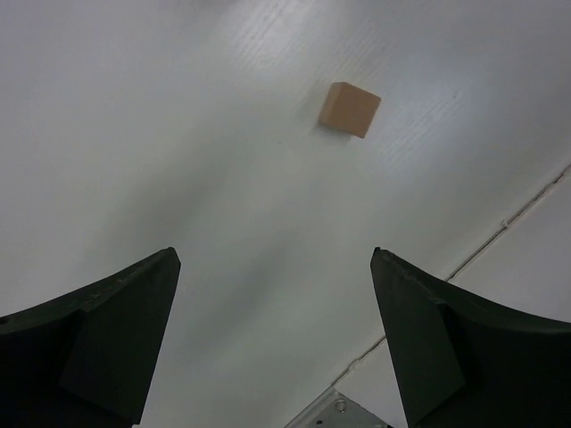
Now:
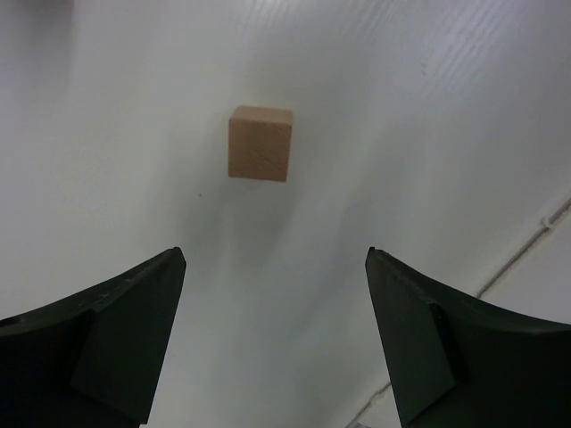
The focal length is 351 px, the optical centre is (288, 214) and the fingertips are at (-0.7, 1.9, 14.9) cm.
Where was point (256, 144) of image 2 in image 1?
[354, 104]
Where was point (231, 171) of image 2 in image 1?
[322, 121]
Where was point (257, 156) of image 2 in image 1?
[351, 113]
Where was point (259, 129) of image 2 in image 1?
[359, 96]
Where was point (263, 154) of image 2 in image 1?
[356, 113]
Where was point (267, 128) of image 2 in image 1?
[364, 97]
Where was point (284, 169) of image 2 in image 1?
[365, 128]
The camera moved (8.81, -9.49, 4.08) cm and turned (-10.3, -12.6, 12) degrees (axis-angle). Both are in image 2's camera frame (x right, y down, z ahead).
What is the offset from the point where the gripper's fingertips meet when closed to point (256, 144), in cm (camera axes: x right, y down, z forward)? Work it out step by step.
In image 1: (354, 104)
Lens distortion: small
Corrected for the turn = (354, 104) rotated by (10.3, 12.6, -12) degrees = (412, -2)
Disparity in x = 412 - 256 = 156 px
Pixels from centre = 412 - 288 = 124 px
Depth = (focal length * move right - pixels from centre * move ahead) / disparity = (351 * 8.81 - 124 * 4.08) / 156 = (3092.31 - 505.92) / 156 = 2586.39 / 156 = 16.6 cm
Right of the camera = (x - centre x) * depth / focal length = (256 - 288) * 16.6 / 351 = -1.5 cm
Down from the camera = (y - centre y) * depth / focal length = (144 - 214) * 16.6 / 351 = -3.3 cm
From the fingertips = (right, down, depth) - fingertips = (-1.5, -3.3, 16.6) - (-0.7, 1.9, 14.9) = (-0.8, -5.2, 1.7) cm
Between the fingers? no
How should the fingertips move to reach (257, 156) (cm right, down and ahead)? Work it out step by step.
In image 1: (351, 113)
Lens distortion: small
Corrected for the turn = (351, 113) rotated by (10.3, 12.6, -12) degrees = (410, 10)
Disparity in x = 410 - 257 = 153 px
Pixels from centre = 410 - 288 = 122 px
Depth = (focal length * move right - pixels from centre * move ahead) / disparity = (351 * 8.81 - 122 * 4.08) / 153 = (3092.31 - 497.76) / 153 = 2594.55 / 153 = 17.0 cm
Right of the camera = (x - centre x) * depth / focal length = (257 - 288) * 17.0 / 351 = -1.5 cm
Down from the camera = (y - centre y) * depth / focal length = (156 - 214) * 17.0 / 351 = -2.8 cm
From the fingertips = (right, down, depth) - fingertips = (-1.5, -2.8, 17.0) - (-0.7, 1.9, 14.9) = (-0.8, -4.7, 2.1) cm
Between the fingers? no
